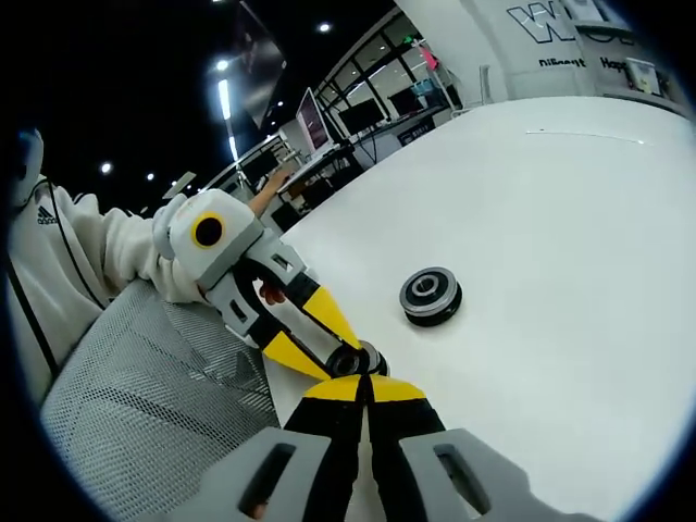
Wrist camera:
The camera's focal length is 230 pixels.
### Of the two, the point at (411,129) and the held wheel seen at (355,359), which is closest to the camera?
The held wheel seen at (355,359).

